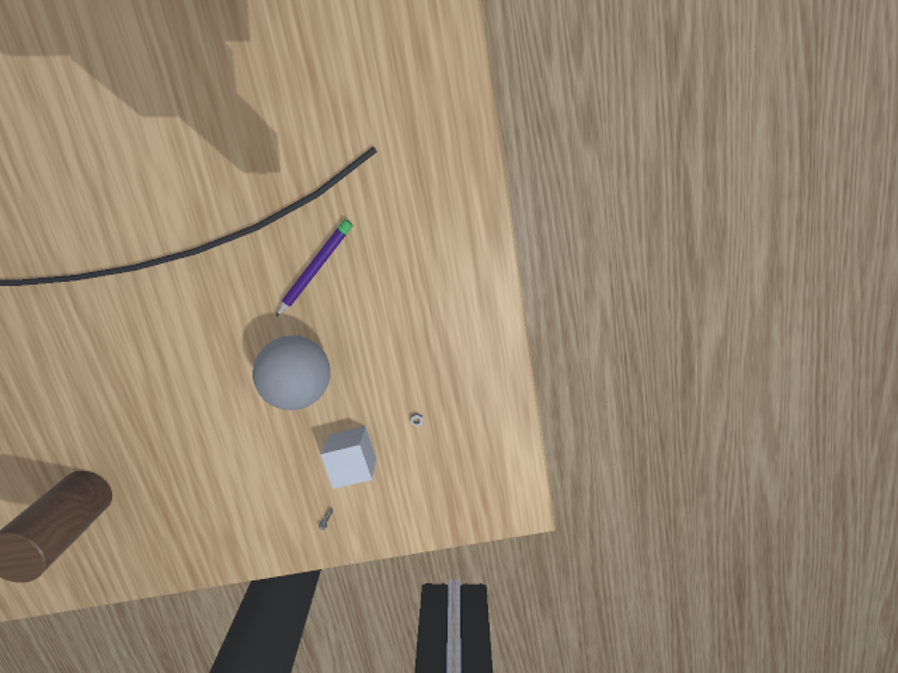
1. How far apart sideways are the gripper tips and the pen, and in what direction?
left by 10.6cm
2. How far apart sideways are the gripper tips and the bolt, and in what direction?
left by 11.4cm
3. How far apart sideways are the gripper tips and the cylinder, and in what direction?
left by 30.3cm
4. How far apart sideways are the gripper tips and the block, and in what direction?
left by 8.5cm
